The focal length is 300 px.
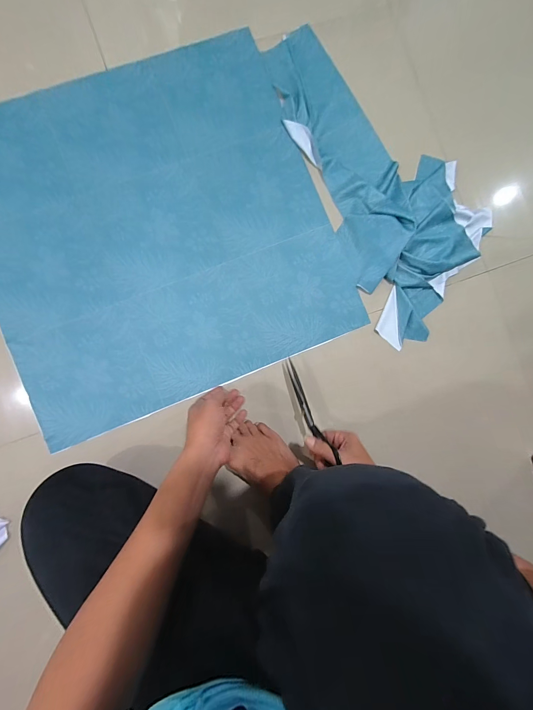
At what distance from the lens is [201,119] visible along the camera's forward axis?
23.14 inches

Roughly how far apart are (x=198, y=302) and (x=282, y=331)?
0.565ft

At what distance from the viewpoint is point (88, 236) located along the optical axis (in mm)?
565

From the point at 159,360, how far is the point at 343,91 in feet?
2.129

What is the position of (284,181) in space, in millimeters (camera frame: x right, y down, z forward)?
(37, -346, 596)

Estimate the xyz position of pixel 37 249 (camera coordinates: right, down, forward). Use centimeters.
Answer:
(-42.2, -19.5, 55.3)

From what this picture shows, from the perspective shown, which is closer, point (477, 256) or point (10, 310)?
point (10, 310)

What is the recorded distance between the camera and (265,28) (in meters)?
1.606

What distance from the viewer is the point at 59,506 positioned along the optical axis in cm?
41.7

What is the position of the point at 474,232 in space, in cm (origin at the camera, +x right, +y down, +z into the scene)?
(42.6, -25.1, 61.3)

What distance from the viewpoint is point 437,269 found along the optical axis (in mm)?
593

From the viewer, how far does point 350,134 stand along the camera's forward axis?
0.608m

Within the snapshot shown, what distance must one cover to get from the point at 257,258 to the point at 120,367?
13.22 inches

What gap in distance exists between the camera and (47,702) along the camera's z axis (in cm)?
23.8

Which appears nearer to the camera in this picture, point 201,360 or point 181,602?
point 181,602

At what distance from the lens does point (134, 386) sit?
0.564m

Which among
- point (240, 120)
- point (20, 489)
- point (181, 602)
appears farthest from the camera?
point (240, 120)

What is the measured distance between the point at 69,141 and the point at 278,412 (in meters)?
0.646

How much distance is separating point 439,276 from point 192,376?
532 mm

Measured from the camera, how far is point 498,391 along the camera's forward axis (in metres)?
0.653

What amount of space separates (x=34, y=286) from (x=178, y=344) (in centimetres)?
28.2

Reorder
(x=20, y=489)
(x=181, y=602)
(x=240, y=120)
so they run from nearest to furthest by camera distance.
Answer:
(x=181, y=602)
(x=20, y=489)
(x=240, y=120)
